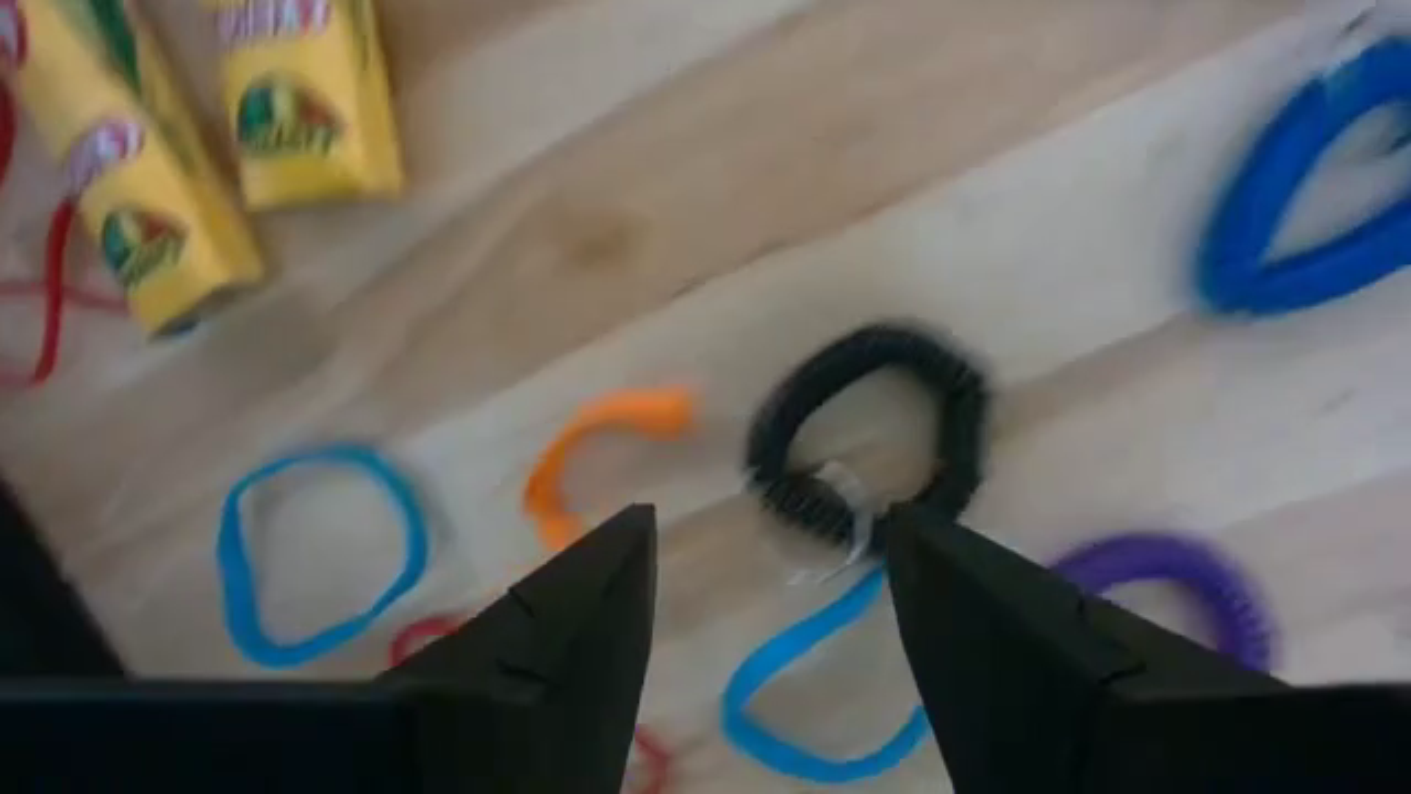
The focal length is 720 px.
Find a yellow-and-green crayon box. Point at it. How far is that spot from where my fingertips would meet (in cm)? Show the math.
Where the fingertips would meet: pixel (778, 528), depth ≈ 11.0 cm
Yellow-and-green crayon box: pixel (311, 120), depth ≈ 13.3 cm
Ahead = object depth - fingertip depth = 13.3 - 11.0 = 2.3 cm
Right of the fingertips ≈ -8.5 cm
Down from the fingertips ≈ -7.2 cm
Straight-line distance = √(ahead² + right² + down²) = √(2.3² + (-8.5)² + (-7.2)²) = 11.4 cm
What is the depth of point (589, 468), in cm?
16.4
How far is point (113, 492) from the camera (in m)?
0.188
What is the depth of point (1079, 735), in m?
0.062
